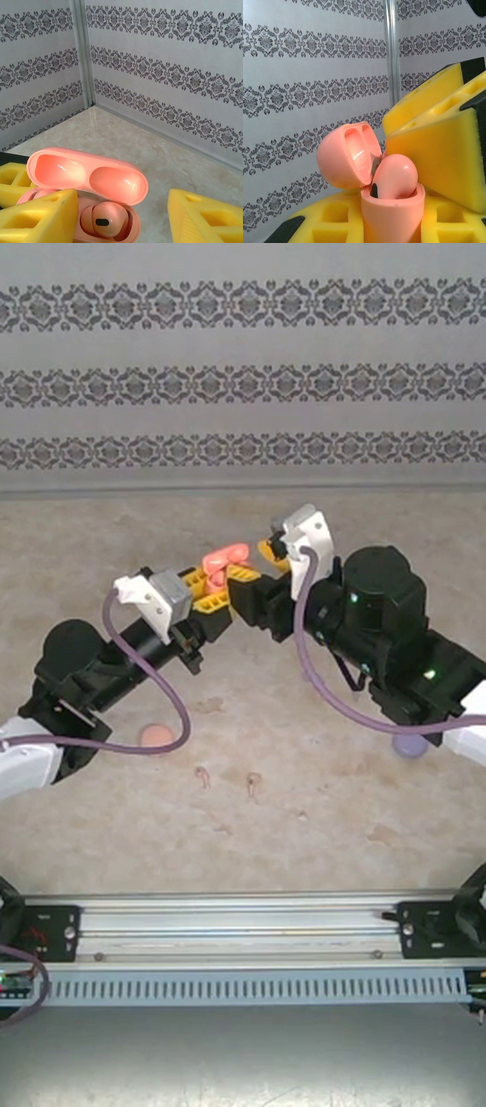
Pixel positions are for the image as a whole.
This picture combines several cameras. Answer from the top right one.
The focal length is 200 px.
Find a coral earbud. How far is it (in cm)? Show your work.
Position in the image: (395, 174)
Edges: (374, 176), (417, 176)
Span in the image = 417 - 374 = 43 px
True span ≈ 1.5 cm
Depth = focal length * true span / span in the image = 200 * 1.5 / 43 = 7.0 cm
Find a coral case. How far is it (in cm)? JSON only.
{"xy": [393, 218], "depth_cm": 5.7}
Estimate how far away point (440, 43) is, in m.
0.68
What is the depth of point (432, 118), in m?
0.07
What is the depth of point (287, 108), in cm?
52.0
